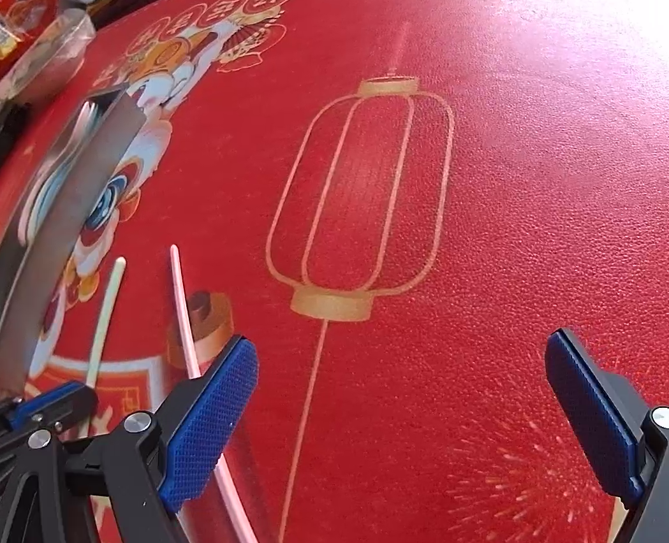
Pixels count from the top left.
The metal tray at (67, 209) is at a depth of 0.262 meters.
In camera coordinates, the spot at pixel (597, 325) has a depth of 0.132 meters.
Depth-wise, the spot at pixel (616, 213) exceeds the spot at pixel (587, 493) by 0.037 meters.
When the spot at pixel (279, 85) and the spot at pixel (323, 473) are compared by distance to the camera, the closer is the spot at pixel (323, 473).
